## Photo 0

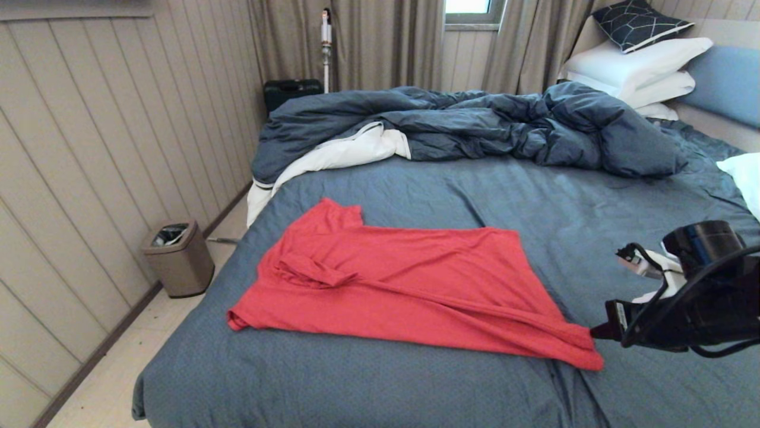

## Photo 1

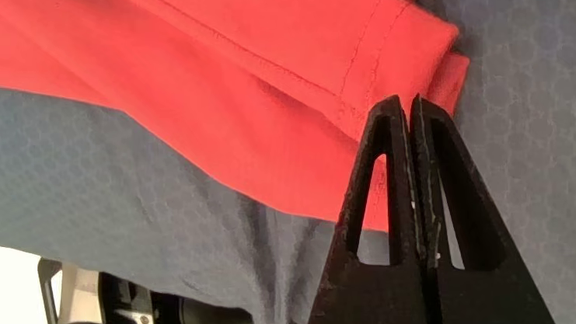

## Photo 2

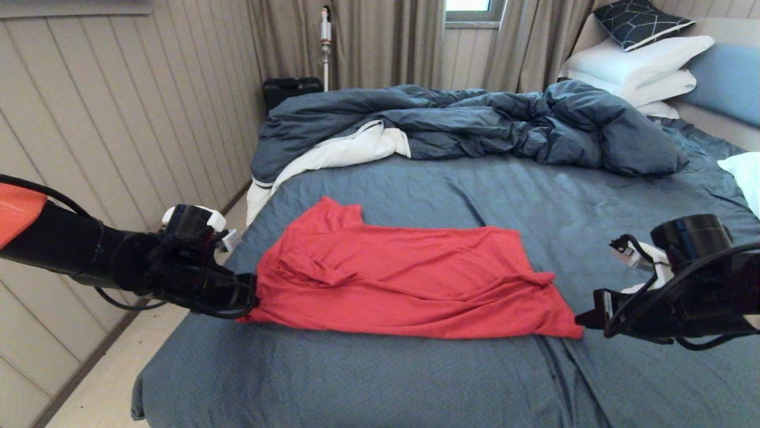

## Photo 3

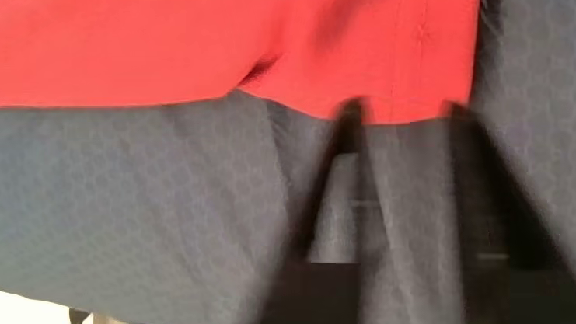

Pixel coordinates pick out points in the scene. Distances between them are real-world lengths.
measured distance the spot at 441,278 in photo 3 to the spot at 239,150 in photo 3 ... 3 inches
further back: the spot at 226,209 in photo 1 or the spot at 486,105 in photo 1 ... the spot at 226,209 in photo 1
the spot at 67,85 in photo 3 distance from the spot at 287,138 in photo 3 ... 4 inches
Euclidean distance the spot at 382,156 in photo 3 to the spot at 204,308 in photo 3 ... 5 inches
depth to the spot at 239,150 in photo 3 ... 8 inches
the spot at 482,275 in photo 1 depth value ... 3 inches
